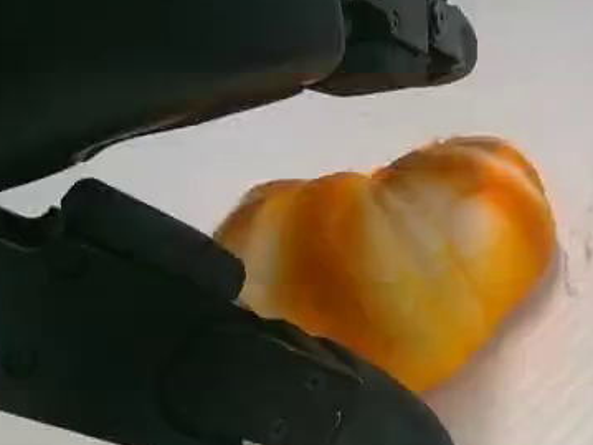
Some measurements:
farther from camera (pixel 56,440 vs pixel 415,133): pixel 415,133
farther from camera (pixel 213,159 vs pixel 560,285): pixel 213,159
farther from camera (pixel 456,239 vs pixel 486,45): pixel 486,45
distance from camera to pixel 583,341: 172 mm
